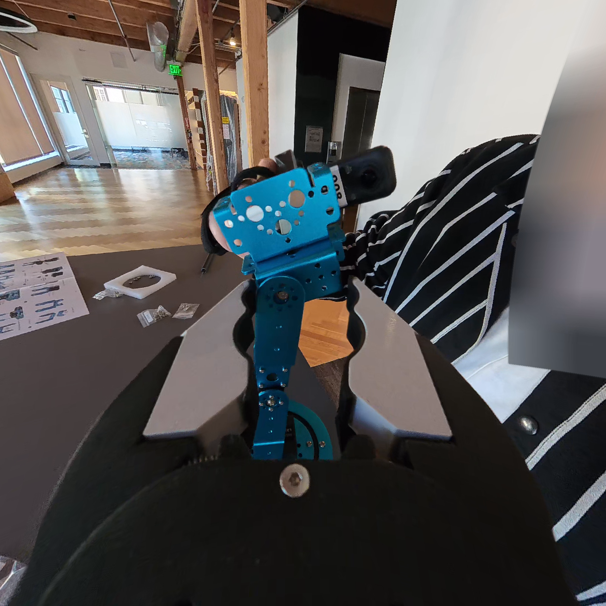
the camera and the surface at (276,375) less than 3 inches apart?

no

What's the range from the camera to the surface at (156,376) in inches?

3.0 inches

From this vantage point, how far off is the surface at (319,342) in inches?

82.1 inches

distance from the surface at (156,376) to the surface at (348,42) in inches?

241.0 inches

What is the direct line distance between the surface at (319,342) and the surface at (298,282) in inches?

78.3 inches

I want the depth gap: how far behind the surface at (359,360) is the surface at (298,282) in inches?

1.9 inches

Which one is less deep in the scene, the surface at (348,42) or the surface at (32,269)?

the surface at (32,269)

